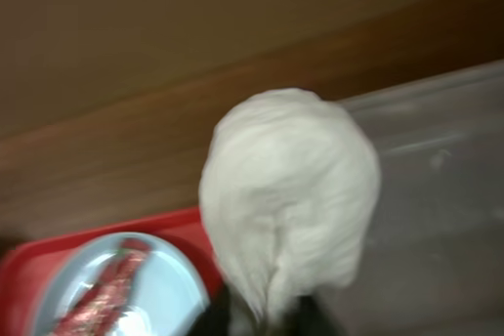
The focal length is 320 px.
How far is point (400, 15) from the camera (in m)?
0.37
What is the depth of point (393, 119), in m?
0.24
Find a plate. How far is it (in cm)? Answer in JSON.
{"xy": [169, 299], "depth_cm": 30.0}
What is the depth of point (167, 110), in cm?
38.6
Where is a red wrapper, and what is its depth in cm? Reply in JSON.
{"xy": [82, 328], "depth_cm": 30.1}
